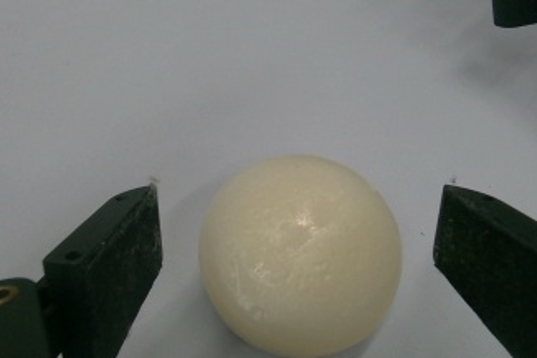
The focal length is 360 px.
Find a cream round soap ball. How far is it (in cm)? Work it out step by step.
Position in the image: (299, 246)
Edge pixels: (300, 157), (300, 357)
Size in pixels = 357 - 157 = 200 px
Physical size ≈ 6.3 cm
Distance = focal length · physical size / size in pixels = 360 · 6.3 / 200 = 11.3 cm
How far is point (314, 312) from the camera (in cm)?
10.1
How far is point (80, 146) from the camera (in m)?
0.166
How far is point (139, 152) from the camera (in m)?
0.166
